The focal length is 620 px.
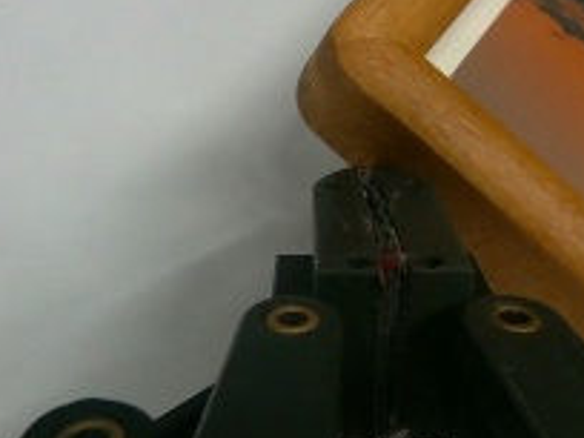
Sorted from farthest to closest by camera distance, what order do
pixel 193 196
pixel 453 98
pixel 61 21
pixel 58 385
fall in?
pixel 61 21 > pixel 193 196 > pixel 58 385 > pixel 453 98

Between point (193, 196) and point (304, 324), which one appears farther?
point (193, 196)

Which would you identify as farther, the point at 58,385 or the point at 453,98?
the point at 58,385

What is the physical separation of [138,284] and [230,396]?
79 mm

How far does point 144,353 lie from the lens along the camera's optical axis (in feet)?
0.422

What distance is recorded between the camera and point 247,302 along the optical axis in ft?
0.448

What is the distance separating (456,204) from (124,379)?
7.4 centimetres

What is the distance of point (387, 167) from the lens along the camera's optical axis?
4.31 inches

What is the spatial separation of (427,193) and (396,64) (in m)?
0.021

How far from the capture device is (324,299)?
81 mm

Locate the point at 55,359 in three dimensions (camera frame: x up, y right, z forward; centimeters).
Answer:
(-2.8, -4.7, 12.6)

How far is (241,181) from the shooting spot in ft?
0.498

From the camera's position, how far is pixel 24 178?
14.6 cm

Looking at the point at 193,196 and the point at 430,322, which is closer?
the point at 430,322

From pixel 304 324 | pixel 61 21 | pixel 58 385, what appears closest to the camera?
pixel 304 324

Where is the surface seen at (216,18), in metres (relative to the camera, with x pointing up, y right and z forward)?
(0.058, -0.022, 0.178)

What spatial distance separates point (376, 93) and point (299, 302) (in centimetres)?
3.7

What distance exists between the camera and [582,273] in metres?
0.092

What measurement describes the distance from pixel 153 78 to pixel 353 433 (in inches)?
4.45

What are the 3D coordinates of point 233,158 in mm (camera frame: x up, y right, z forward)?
(15, -14, 155)

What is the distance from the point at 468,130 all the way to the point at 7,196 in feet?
0.342

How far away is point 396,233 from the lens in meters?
0.088

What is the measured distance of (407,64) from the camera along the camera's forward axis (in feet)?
0.321
